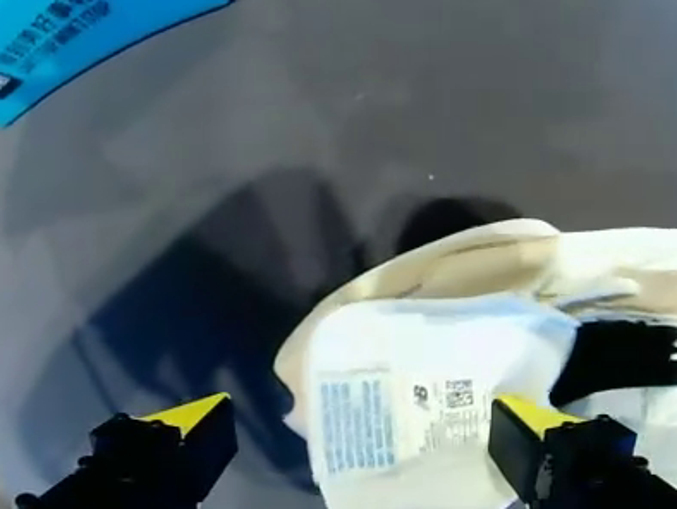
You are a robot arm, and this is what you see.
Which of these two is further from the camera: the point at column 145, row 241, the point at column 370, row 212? The point at column 145, row 241.
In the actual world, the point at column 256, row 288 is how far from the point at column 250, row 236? Approx. 30 mm.
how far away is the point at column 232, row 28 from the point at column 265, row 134 Approx. 94 mm.
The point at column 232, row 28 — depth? Approx. 211 mm.
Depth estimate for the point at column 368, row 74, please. Approx. 189 mm.
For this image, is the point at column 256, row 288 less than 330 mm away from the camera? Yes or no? Yes.
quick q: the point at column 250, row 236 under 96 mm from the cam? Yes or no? No.
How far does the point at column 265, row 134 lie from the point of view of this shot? Approx. 203 mm.
